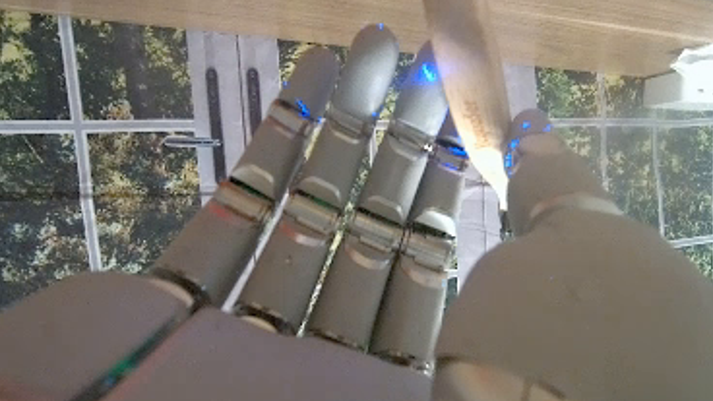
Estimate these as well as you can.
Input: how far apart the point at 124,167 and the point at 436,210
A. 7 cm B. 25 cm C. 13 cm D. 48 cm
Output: D. 48 cm
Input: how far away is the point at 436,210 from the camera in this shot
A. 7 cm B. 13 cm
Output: B. 13 cm
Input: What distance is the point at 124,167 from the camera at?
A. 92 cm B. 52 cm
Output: B. 52 cm
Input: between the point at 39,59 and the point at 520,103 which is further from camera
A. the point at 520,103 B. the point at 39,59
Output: A. the point at 520,103
